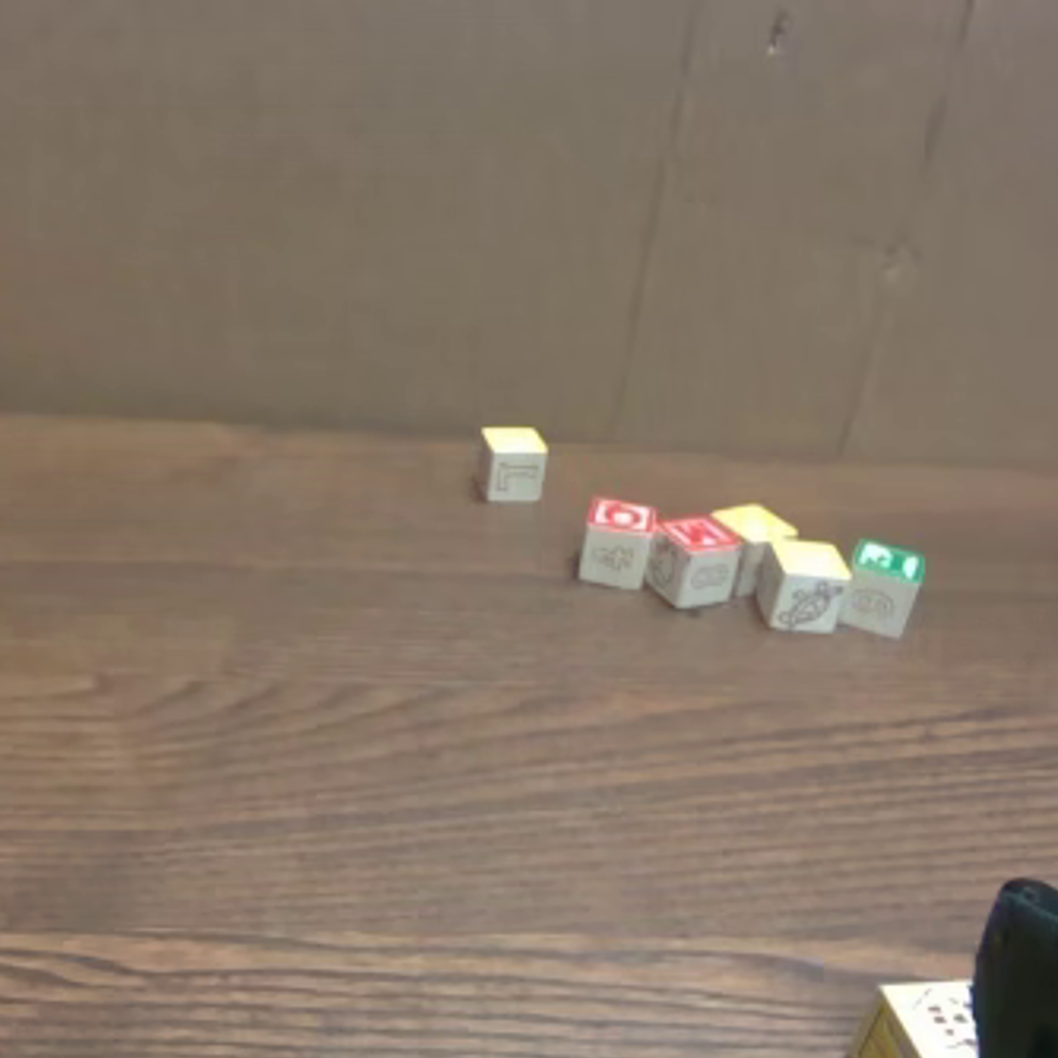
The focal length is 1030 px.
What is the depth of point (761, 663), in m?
0.435
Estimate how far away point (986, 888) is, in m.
0.332
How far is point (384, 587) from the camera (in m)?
0.462
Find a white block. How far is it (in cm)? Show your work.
Pixel: (803, 581)
Edges: (798, 631), (808, 543)
Apparent span = √((808 - 798)² + (631 - 543)²) = 89 px
Physical span ≈ 3.9 cm
Distance from the camera = focal length · physical span / apparent span = 1030 · 3.9 / 89 = 45.1 cm
